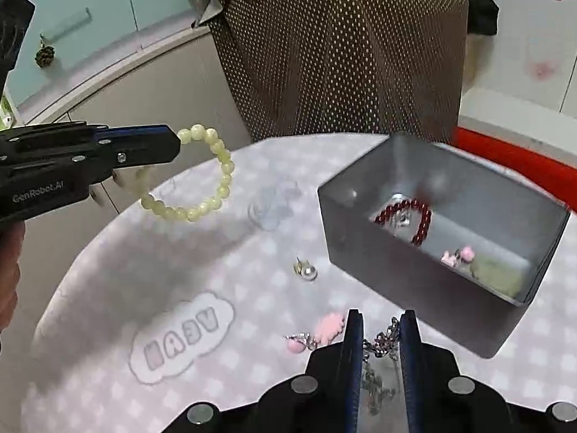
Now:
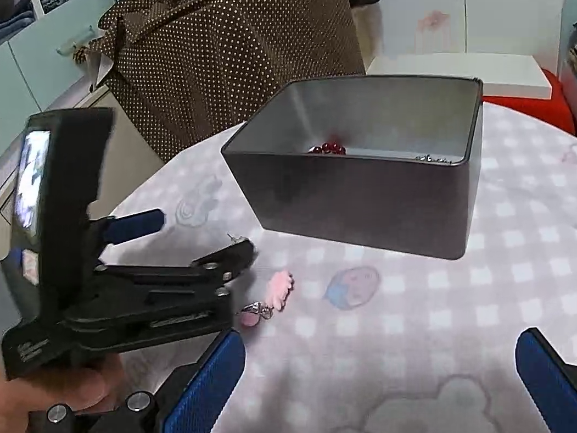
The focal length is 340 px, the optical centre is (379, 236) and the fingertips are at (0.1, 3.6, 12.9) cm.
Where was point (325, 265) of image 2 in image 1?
[376, 321]
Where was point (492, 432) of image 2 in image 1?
out of view
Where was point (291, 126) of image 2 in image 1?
[385, 162]
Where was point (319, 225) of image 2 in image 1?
[383, 284]
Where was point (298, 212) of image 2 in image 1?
[368, 266]
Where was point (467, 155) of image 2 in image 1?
[529, 290]
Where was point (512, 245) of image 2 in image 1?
[534, 363]
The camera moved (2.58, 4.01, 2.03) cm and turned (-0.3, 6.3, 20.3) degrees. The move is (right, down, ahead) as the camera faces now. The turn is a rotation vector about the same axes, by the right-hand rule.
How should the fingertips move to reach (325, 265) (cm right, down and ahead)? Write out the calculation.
Same point in image 1: (376, 321)
Lens distortion: small
With the camera's turn undone = (376, 321) rotated by (0.3, -6.3, -20.3) degrees = (369, 322)
Shift in y = 322 - 265 = 57 px
Pixels from centre = 322 - 236 = 86 px
Depth = (focal length * move down - pixels from centre * move ahead) / shift = (340 * 4.01 - 86 * 2.03) / 57 = (1363.4 - 174.58) / 57 = 1188.82 / 57 = 20.9 cm
Right of the camera = (x - centre x) * depth / focal length = (325 - 379) * 20.9 / 340 = -3.3 cm
Down from the camera = (y - centre y) * depth / focal length = (265 - 236) * 20.9 / 340 = 1.8 cm
From the fingertips = (right, down, depth) - fingertips = (-3.3, 1.8, 20.9) - (0.1, 3.6, 12.9) = (-3.4, -1.8, 8.0) cm
Between the fingers? no
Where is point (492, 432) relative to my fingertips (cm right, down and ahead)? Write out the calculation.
Same point in image 1: out of view, so can't triangulate
Depth ≈ 12.6 cm
Right of the camera ≈ 5.0 cm
Down from the camera ≈ 8.6 cm
From the fingertips = (right, down, depth) - fingertips = (5.0, 8.6, 12.6) - (0.1, 3.6, 12.9) = (4.9, 5.0, -0.3) cm
Between the fingers? no
